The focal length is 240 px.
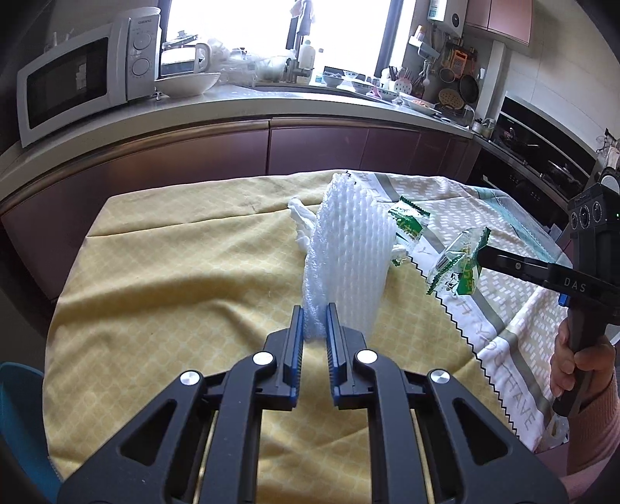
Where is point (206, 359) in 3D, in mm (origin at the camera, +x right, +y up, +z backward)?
(-69, -72, -137)

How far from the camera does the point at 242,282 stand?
0.183m

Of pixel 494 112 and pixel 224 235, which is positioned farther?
pixel 494 112

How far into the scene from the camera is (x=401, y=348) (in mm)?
167

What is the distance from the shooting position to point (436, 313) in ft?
0.650

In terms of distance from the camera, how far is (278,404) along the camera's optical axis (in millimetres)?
66

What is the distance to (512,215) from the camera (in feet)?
1.394

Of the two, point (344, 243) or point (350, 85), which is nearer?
point (344, 243)

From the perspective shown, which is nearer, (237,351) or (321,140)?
(237,351)

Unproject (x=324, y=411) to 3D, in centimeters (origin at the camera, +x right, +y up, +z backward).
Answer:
(0.9, -10.0, -12.6)

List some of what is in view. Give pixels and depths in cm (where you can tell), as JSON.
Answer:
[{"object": "white microwave", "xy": [80, 77]}, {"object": "yellow patterned cloth", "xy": [174, 271], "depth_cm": 17.4}, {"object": "white foam mesh fruit sleeve", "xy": [344, 248]}]

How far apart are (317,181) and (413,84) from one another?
154.4 centimetres

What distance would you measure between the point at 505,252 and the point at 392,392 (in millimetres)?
171

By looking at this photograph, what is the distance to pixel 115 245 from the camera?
186mm

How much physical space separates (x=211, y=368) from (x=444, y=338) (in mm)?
189

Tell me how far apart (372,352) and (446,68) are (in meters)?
2.178

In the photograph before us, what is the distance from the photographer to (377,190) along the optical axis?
0.345 meters

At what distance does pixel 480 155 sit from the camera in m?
1.143
